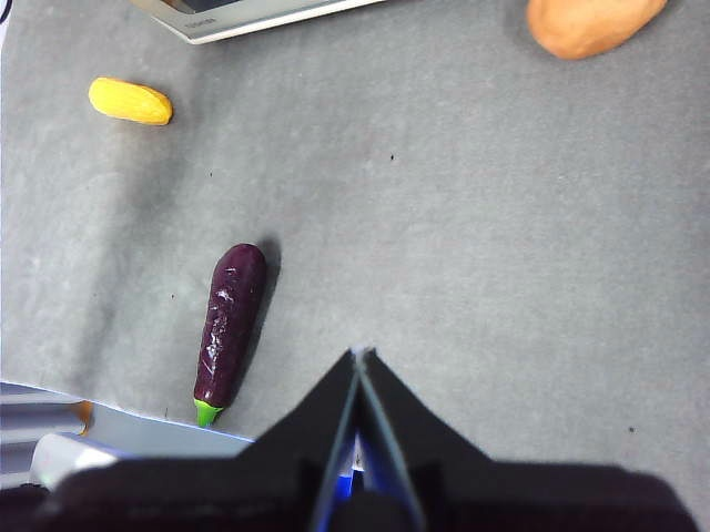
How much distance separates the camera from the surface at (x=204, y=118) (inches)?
about 21.9 in
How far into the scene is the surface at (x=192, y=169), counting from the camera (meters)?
about 0.549 m
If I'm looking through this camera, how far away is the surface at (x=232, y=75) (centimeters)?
about 54.7 cm
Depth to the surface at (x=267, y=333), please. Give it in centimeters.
about 45.8 cm
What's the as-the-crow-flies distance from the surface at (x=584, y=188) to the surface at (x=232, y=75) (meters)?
about 0.387 m
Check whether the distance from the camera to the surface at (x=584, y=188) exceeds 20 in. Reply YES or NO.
NO
